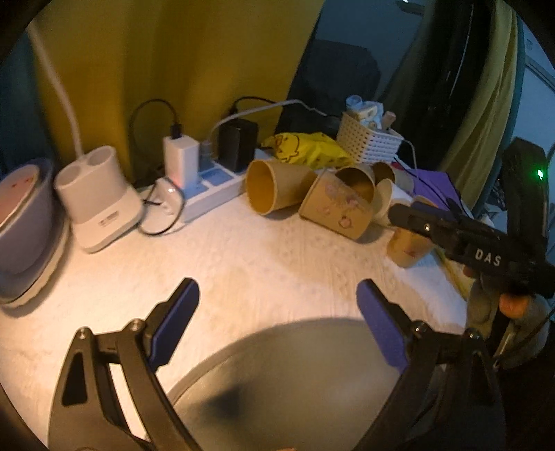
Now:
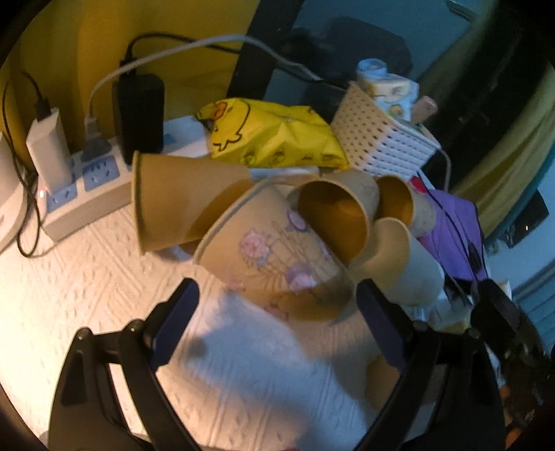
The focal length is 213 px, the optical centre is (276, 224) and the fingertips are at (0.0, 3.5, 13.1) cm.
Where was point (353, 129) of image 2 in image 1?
[351, 140]
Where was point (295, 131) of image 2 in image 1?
[323, 147]
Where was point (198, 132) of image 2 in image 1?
[264, 155]
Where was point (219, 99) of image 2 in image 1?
[275, 133]
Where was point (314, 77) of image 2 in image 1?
[323, 114]
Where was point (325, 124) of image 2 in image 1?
[333, 140]
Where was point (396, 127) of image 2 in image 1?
[374, 134]
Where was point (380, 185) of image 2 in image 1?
[373, 169]
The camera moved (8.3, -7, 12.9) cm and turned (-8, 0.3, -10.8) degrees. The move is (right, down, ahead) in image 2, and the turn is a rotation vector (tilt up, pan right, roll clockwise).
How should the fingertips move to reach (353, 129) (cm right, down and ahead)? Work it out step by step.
Same point in image 1: (351, 140)
Lens distortion: too large to triangulate
Depth by eye ~ 19.9 cm
Right of the camera ~ 8.3 cm
Down from the camera ~ -10.1 cm
Offset = (right, down, depth) - fingertips = (8.3, -10.1, 19.9) - (0.0, 3.5, 13.1) = (8.3, -13.6, 6.8) cm
Between the fingers? no
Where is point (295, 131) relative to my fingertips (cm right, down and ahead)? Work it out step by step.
Same point in image 1: (323, 147)
Lens distortion: too large to triangulate
Depth by eye ~ 17.6 cm
Right of the camera ~ 1.7 cm
Down from the camera ~ -8.2 cm
Offset = (right, down, depth) - fingertips = (1.7, -8.2, 17.6) - (0.0, 3.5, 13.1) = (1.7, -11.7, 4.5) cm
Between the fingers? no
